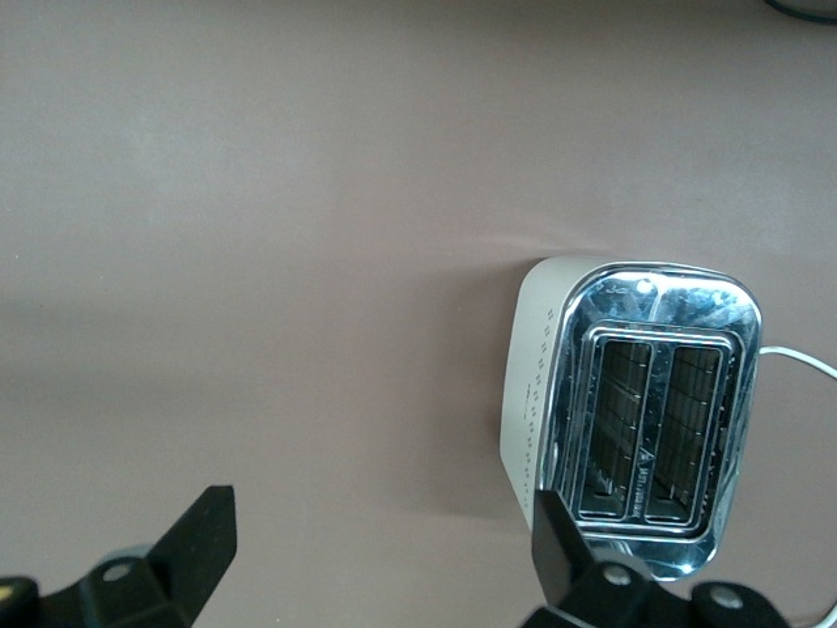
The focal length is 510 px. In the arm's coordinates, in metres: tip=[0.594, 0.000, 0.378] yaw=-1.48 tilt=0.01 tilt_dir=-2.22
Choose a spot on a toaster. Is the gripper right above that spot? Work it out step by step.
Toaster: at (634, 353)
Spot straight below the gripper: (405, 327)
Error right in the picture ≈ 0.177 m
Error up in the picture ≈ 0.001 m
Picture right, in the arm's axes = (cos(yaw), sin(yaw)) = (cos(-1.48), sin(-1.48)) = (0.091, -0.996)
Picture up, in the arm's axes = (-sin(yaw), cos(yaw)) = (0.996, 0.091)
Move = error right × picture right + error up × picture up = 0.177 × (0.091, -0.996) + 0.001 × (0.996, 0.091) = (0.017, -0.176) m
New position = tip + move = (0.594, 0.000) + (0.017, -0.176) = (0.611, -0.176) m
Length of the move = √(0.017² + (-0.176)²) = 0.177 m
Lined up (within 0.02 m)? 0.177 ≥ 0.02, so no
